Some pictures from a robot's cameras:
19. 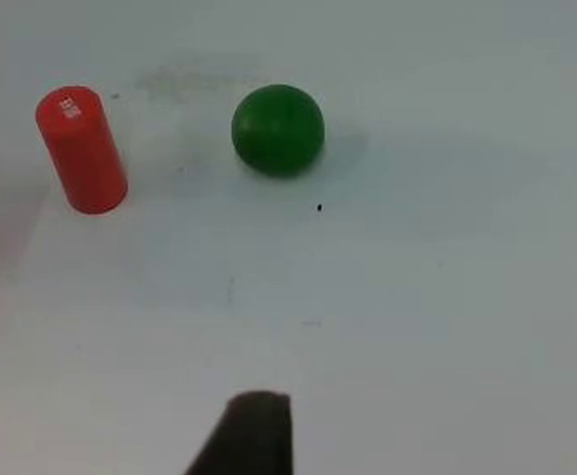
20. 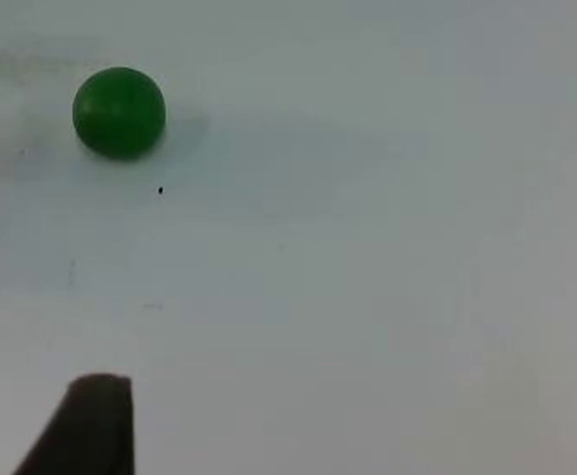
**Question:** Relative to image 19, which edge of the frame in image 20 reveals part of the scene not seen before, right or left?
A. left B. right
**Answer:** B. right

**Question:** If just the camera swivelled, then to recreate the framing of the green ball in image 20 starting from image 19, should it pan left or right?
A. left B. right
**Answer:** B. right

